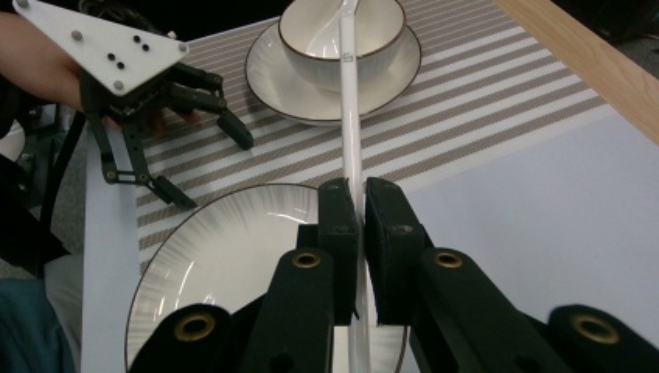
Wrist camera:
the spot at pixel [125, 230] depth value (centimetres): 30
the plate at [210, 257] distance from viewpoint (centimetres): 26
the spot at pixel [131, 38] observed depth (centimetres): 22
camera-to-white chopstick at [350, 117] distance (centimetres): 12
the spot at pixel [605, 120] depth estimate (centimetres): 31
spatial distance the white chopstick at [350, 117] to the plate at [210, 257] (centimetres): 19
